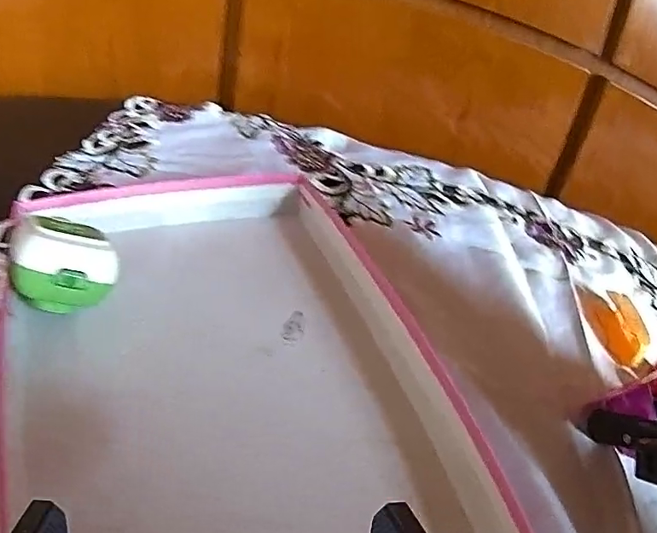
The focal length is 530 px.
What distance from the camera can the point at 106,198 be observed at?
0.301 m

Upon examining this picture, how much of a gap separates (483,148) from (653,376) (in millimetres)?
318

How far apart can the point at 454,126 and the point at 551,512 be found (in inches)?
16.59

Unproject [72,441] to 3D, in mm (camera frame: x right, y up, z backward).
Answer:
(-106, -71, -191)

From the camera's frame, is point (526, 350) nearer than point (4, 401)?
No

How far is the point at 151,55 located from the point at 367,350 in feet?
1.336

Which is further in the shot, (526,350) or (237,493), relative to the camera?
(526,350)

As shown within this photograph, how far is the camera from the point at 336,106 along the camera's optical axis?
54.1 centimetres

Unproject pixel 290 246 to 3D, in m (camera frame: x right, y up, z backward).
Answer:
(-0.024, 0.012, -0.330)

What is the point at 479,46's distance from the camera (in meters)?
0.493

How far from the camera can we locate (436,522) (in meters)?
0.202

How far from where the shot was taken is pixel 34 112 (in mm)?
466

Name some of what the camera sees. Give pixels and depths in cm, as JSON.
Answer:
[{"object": "green-and-white pot", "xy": [66, 272], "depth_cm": 21.7}, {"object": "pink tray", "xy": [426, 362], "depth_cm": 24.1}]

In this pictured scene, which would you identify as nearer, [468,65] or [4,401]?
[4,401]

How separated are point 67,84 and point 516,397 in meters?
0.537

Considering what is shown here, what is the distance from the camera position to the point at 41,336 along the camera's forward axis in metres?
0.232

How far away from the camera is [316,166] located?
0.439 meters

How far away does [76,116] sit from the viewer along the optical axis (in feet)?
1.518
